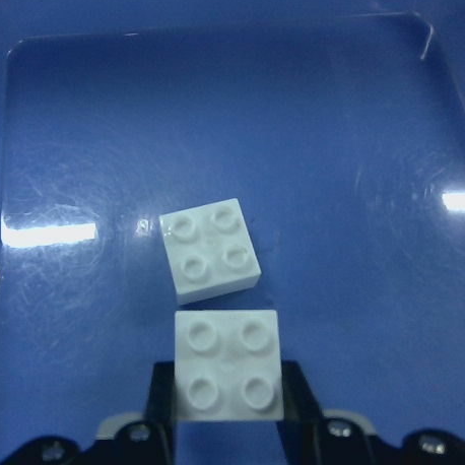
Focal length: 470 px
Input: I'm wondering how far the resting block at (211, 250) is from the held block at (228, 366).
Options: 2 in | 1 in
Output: 2 in
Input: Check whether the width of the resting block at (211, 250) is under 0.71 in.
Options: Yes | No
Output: No
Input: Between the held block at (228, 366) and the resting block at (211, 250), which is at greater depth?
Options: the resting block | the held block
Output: the resting block
